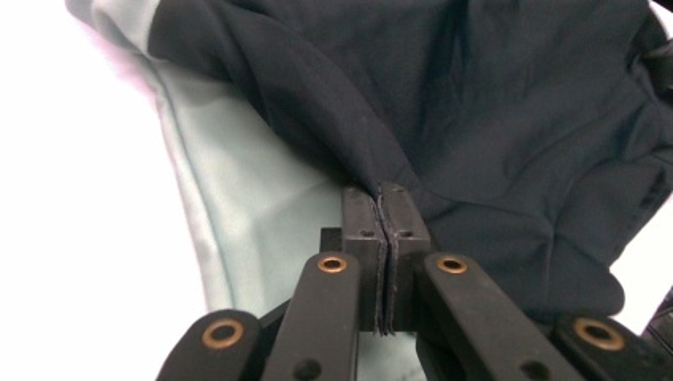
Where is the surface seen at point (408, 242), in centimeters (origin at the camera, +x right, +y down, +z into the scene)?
(1.5, 1.1, 7.3)

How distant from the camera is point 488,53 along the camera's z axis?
0.564ft

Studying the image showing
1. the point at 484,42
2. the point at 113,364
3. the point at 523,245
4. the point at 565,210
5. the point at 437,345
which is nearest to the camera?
the point at 437,345

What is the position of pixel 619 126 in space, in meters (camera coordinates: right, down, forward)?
(0.152, -0.035, 0.183)

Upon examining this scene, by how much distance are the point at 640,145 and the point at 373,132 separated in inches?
6.53

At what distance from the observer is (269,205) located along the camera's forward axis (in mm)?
99

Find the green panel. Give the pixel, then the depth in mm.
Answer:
[240,215], 98 mm

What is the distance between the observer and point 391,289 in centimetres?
7.6

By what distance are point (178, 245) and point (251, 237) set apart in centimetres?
2.9

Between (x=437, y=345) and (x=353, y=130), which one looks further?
(x=353, y=130)

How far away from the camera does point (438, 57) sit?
0.522 ft

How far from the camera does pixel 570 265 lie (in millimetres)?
116

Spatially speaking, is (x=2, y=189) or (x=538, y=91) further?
(x=538, y=91)

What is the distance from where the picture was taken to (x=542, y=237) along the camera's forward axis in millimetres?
117

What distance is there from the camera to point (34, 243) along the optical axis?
0.096 m

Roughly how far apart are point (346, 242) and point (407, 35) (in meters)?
0.109

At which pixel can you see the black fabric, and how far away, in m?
(515, 103), 0.168 m

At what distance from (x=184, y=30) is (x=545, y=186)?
0.141 meters

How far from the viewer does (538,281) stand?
0.344ft
